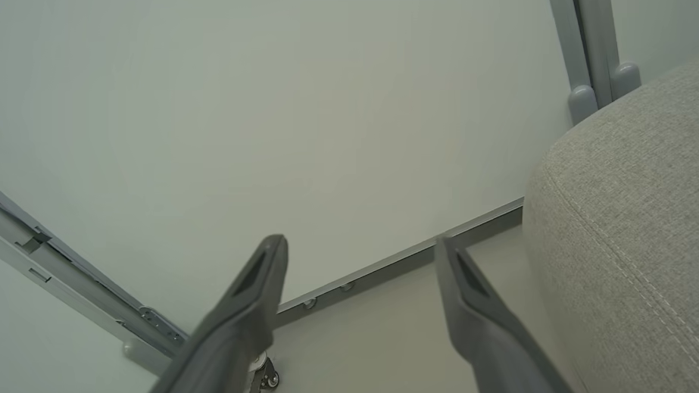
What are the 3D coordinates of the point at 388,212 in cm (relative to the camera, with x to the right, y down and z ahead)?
(7.5, 3.1, 69.7)

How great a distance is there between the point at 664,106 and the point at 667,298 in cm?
17.1

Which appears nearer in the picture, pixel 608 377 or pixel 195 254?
pixel 608 377

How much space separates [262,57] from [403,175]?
11.75 inches

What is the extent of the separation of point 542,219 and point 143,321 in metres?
0.83

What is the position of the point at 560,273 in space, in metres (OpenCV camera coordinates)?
(0.178, 0.065, 0.308)

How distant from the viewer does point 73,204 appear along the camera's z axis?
0.67 meters

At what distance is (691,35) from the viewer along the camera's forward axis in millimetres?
541

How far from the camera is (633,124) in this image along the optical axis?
30.3 cm

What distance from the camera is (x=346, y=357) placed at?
0.72m

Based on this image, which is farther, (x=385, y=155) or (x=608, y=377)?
(x=385, y=155)

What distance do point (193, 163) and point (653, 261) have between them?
62.4cm

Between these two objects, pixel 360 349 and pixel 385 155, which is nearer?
pixel 385 155

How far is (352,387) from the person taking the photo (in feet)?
2.15

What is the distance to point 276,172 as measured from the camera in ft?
2.13

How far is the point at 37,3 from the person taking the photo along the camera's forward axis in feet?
1.64

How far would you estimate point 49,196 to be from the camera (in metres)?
0.66
